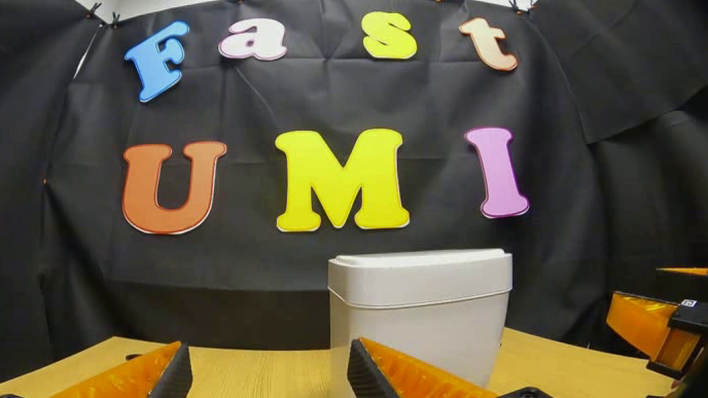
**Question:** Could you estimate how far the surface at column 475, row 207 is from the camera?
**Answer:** approx. 87.9 cm

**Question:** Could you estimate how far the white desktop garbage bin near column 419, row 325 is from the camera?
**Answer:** approx. 28.5 cm

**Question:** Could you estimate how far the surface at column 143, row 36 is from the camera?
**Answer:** approx. 82.0 cm

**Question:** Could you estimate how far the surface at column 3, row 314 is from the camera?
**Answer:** approx. 40.0 cm

